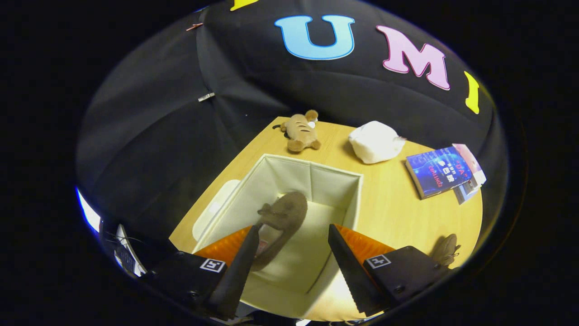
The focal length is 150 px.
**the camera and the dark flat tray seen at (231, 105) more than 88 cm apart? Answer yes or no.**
not found

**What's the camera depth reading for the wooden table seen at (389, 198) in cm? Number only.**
34.1

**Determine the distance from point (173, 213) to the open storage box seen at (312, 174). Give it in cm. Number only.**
83.3

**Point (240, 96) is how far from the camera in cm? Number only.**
70.1

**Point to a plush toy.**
(300, 131)

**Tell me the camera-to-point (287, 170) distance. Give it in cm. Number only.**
28.2

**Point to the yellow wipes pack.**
no yellow wipes pack in view

